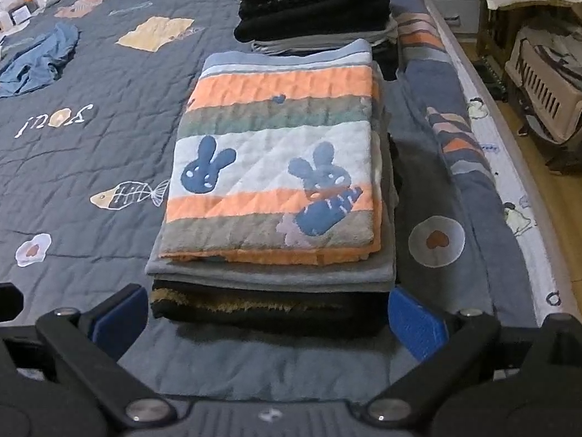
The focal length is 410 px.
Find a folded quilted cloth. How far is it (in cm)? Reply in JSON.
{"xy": [280, 163], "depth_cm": 34.9}
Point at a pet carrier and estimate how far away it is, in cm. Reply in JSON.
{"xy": [562, 91], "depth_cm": 92.0}
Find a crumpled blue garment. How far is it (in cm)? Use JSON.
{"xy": [36, 63], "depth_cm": 94.2}
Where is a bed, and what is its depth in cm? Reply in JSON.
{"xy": [52, 163], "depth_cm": 61.7}
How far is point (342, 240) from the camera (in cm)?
30.1
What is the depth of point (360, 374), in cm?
30.4
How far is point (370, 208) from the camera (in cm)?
30.6
